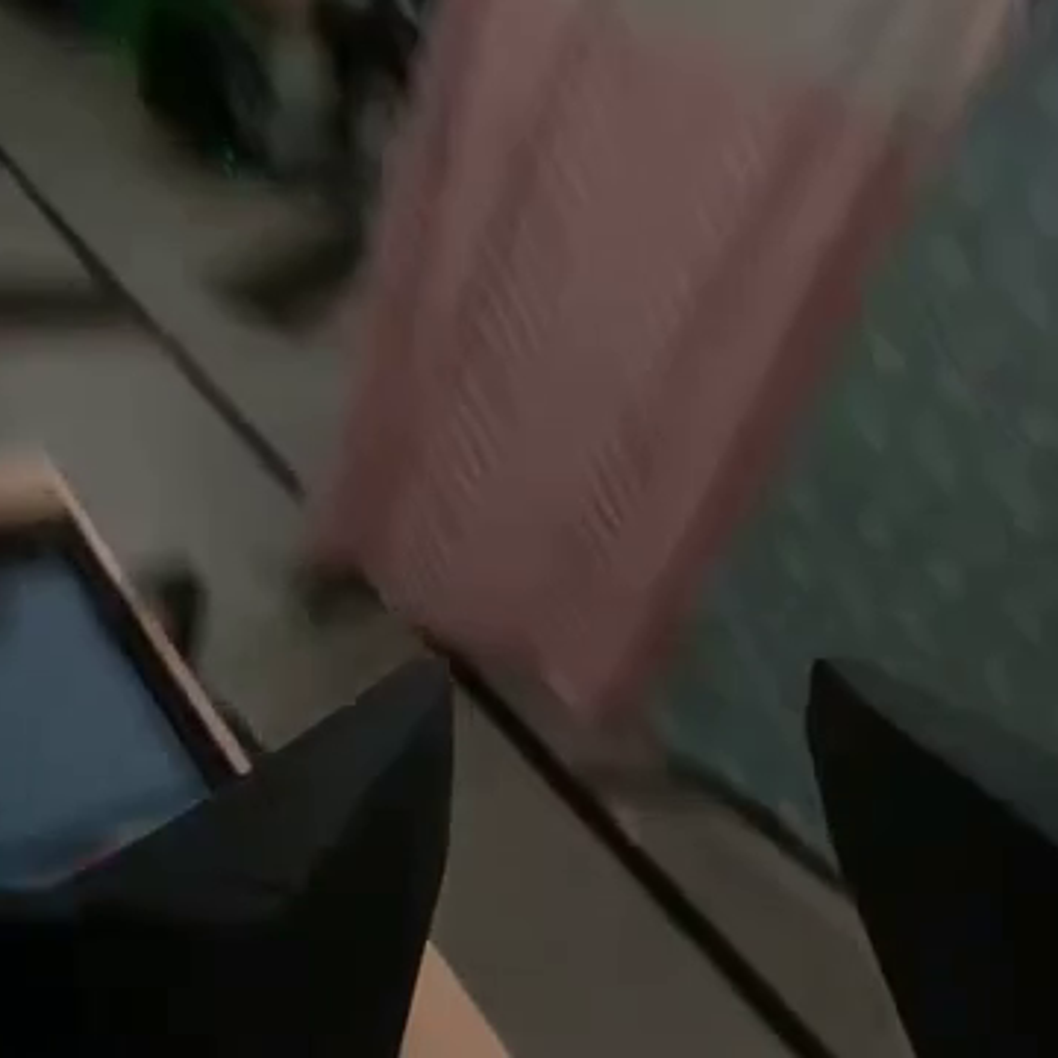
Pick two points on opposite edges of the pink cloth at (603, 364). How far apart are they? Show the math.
True span ≈ 86.5 cm
Edges: (369, 282), (782, 427)
Span in pixels = √((782 − 369)² + (427 − 282)²) = 438 px
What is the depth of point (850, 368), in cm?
168.0
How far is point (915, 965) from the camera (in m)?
0.08
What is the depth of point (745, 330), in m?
1.73
